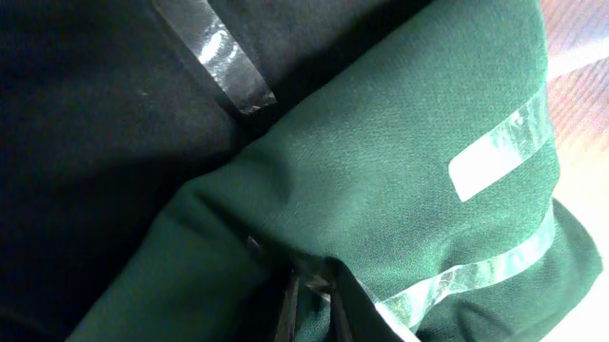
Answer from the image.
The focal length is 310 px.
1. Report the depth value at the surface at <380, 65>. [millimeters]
100 millimeters.
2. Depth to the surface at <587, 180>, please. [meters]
0.183 meters.
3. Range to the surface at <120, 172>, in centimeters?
11.9 centimeters.
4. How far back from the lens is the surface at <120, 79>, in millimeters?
118 millimeters.
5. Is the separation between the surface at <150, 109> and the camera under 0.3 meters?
Yes.
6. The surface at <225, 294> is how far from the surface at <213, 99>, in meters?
0.075 meters.
